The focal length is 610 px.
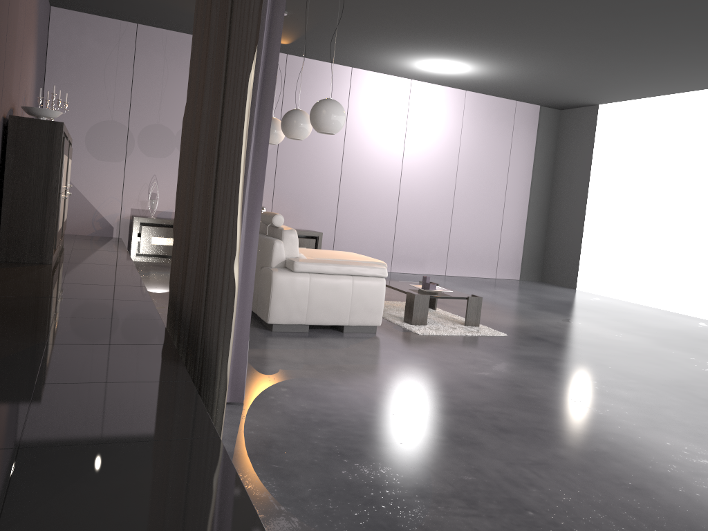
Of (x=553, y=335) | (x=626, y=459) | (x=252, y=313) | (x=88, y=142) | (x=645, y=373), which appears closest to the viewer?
(x=626, y=459)

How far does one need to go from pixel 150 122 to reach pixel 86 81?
0.88 meters

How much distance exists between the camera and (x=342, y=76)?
29.4ft

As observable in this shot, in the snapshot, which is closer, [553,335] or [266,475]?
[266,475]

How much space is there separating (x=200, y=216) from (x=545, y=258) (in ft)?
28.1

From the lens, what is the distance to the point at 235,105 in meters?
2.55

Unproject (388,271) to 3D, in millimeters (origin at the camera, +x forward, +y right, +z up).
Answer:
(9554, 545, -564)

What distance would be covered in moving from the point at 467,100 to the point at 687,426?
287 inches

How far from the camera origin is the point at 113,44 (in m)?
7.74

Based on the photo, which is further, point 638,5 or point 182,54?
point 182,54

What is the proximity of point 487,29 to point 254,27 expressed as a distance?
480 cm

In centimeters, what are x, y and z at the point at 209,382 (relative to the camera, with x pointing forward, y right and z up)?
(261, -61, -63)

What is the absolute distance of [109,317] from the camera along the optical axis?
3054 millimetres

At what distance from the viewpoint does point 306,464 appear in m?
2.29

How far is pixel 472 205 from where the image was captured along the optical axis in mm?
10051

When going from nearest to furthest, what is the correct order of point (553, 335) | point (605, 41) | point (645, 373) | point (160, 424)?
1. point (160, 424)
2. point (645, 373)
3. point (553, 335)
4. point (605, 41)

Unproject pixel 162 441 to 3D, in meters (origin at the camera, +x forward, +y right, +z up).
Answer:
(1.65, -0.51, -0.55)

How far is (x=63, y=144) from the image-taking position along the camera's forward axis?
4.70 m

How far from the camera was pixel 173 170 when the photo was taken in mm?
8155

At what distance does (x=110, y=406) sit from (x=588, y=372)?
134 inches

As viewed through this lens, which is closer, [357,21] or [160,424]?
[160,424]

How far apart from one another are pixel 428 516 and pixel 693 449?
5.42 ft

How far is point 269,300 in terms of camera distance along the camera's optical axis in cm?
444
